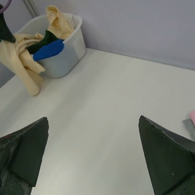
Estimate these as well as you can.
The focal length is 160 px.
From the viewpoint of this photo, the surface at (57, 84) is 661 mm away.
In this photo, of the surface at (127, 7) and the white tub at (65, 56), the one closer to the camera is the surface at (127, 7).
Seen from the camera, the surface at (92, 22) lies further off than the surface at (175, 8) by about 221 mm.
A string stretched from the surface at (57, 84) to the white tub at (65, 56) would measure 119 mm.
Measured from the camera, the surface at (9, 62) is 554 mm away.
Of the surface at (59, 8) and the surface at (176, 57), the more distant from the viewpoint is the surface at (59, 8).
